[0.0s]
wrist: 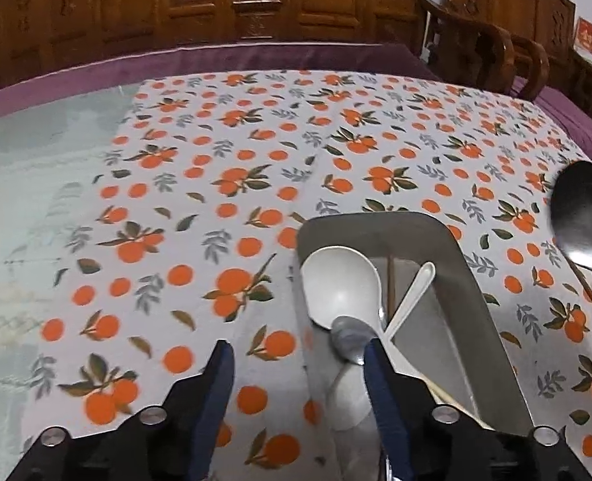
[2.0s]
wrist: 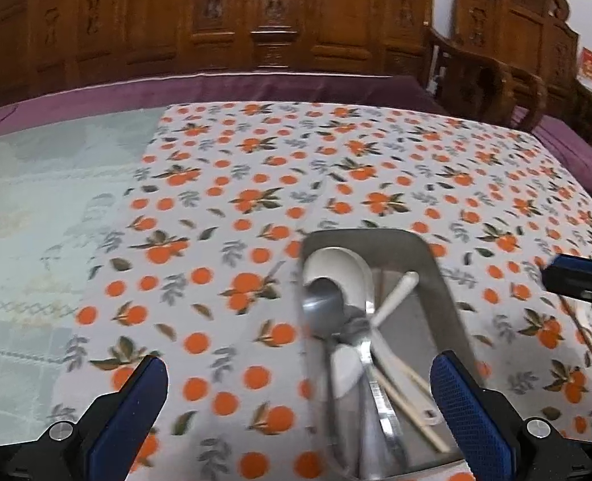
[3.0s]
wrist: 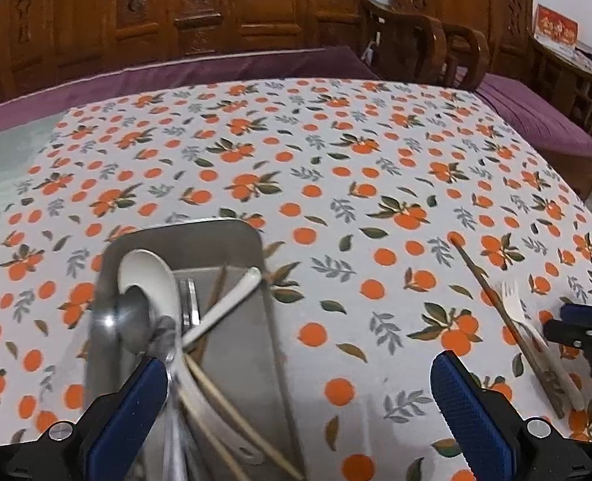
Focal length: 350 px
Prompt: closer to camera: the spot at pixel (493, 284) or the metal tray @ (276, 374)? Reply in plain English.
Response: The metal tray @ (276, 374), it seems.

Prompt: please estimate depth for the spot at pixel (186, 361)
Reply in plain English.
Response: Roughly 22 cm from the viewpoint.

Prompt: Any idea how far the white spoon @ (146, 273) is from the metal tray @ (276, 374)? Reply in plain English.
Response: 12 cm or so.

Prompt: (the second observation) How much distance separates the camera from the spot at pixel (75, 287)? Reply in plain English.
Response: 32 cm or so.

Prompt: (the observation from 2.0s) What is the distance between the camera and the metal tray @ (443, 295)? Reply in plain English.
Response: I'd say 28 cm.

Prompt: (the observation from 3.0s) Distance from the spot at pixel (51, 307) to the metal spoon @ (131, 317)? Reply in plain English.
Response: 11 cm

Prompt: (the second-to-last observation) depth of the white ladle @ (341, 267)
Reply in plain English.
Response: Somewhere near 29 cm.

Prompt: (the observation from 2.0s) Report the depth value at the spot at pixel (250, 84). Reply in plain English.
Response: Roughly 104 cm.

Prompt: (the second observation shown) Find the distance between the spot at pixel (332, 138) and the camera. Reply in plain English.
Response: It's 55 cm away.

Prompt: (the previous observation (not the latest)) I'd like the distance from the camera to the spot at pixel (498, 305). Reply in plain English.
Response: About 32 cm from the camera.

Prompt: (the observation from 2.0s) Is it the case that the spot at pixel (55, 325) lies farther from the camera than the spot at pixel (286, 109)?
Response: nope

